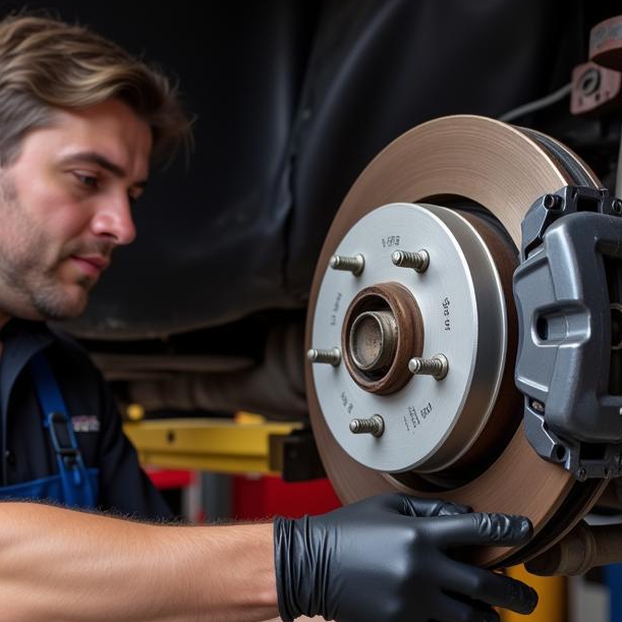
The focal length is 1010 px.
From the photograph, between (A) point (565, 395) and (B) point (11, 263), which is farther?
(B) point (11, 263)

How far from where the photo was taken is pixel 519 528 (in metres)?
0.53

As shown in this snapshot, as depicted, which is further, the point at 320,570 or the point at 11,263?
the point at 11,263

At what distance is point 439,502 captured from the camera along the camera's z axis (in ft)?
1.94

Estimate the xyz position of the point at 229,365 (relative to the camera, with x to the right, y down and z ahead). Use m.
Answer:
(-0.11, 0.08, 1.39)

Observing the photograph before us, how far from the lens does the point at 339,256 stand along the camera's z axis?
2.10 feet

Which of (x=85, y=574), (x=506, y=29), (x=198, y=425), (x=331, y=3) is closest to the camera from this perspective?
(x=85, y=574)

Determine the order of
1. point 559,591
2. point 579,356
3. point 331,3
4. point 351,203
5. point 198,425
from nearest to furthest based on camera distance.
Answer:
point 579,356 < point 351,203 < point 331,3 < point 198,425 < point 559,591

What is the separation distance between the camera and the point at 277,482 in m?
3.01

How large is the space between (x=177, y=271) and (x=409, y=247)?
0.59m

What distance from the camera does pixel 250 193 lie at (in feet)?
3.57

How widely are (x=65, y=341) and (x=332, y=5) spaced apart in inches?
17.4

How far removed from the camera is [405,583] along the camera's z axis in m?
0.56

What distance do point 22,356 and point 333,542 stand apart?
468mm

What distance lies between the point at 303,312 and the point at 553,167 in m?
0.73

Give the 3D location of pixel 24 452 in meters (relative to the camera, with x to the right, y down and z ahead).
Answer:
(-0.26, 0.13, 0.92)

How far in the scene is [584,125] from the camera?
2.63ft

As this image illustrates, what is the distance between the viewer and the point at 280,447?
1288 millimetres

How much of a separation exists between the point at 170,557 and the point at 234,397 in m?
0.90

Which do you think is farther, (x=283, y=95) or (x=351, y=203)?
(x=283, y=95)

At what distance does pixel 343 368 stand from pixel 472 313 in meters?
0.12

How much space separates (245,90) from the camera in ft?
3.63

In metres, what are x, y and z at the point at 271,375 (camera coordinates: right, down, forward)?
(-0.05, 0.09, 1.37)
